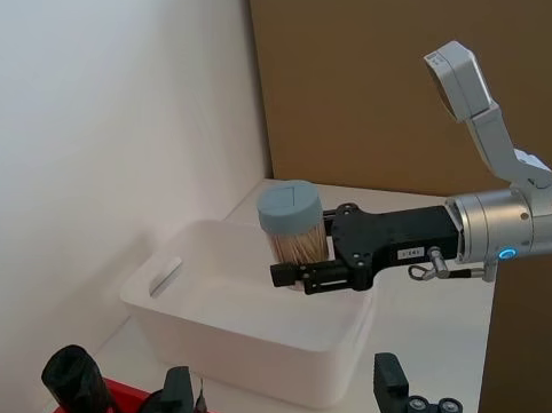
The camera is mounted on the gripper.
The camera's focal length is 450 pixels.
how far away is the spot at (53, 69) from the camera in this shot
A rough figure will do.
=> Depth: 53cm.
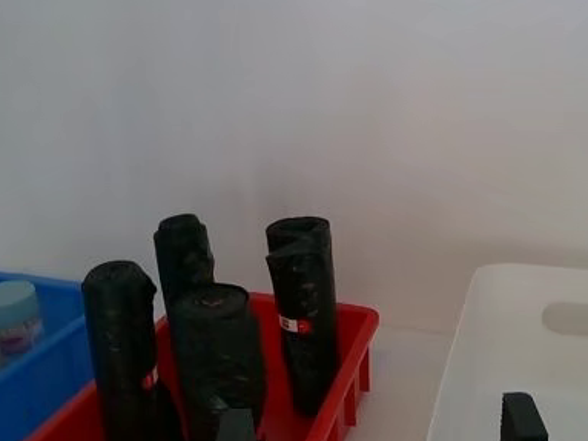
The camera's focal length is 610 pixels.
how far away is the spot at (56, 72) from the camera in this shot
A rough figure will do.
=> Depth: 67cm.
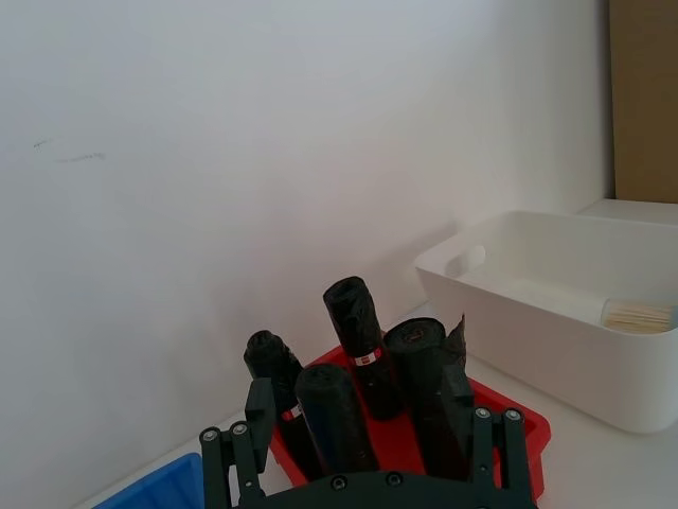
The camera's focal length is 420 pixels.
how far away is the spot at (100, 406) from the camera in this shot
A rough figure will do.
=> Depth: 46cm.
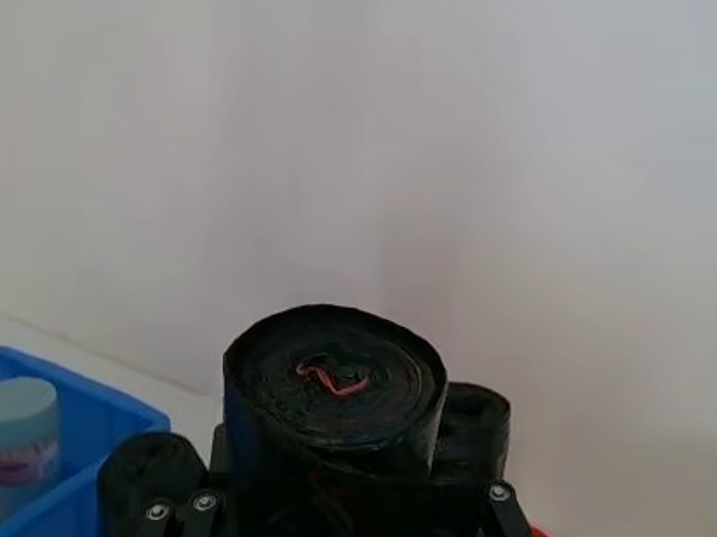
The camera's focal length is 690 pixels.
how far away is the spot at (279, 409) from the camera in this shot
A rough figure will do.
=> Depth: 12cm.
